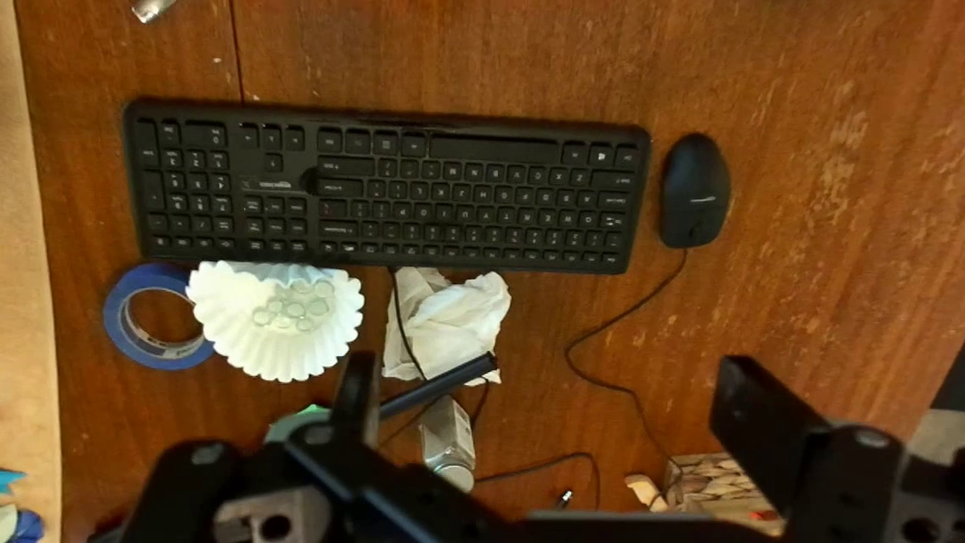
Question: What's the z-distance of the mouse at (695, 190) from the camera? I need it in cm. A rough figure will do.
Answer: 57 cm

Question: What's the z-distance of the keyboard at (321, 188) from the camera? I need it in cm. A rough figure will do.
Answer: 55 cm

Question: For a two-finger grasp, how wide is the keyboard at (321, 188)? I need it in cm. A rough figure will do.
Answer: 13 cm

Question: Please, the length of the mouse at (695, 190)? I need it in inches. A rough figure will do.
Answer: 4 in

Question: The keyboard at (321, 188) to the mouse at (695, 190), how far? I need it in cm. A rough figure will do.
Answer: 34 cm

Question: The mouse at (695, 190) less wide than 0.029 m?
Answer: nope

